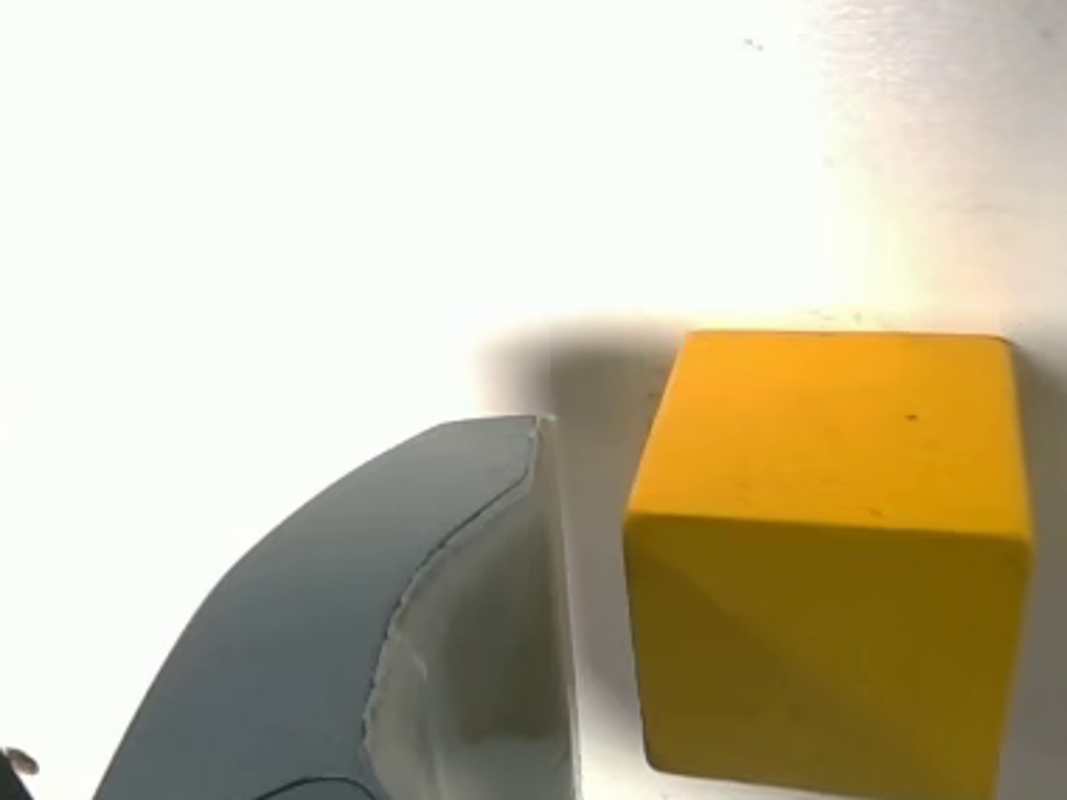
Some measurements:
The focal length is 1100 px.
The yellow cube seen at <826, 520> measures 3.7 centimeters across.
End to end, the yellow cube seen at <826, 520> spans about 5.4 centimeters.
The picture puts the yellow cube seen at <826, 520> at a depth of 10.1 centimeters.
